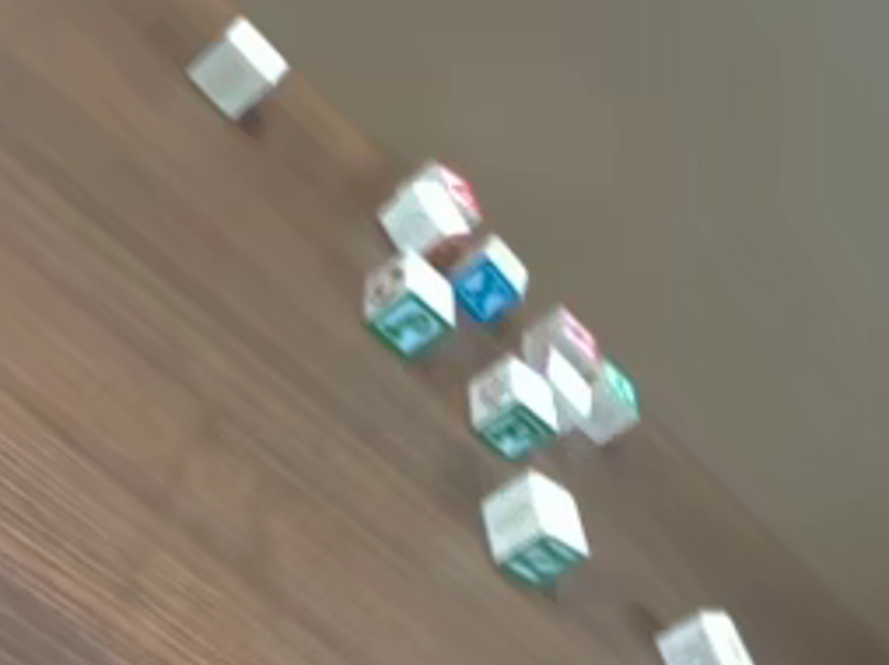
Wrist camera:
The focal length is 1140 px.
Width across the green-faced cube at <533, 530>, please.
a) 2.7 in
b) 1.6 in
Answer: b
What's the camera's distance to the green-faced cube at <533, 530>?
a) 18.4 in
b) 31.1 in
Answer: a
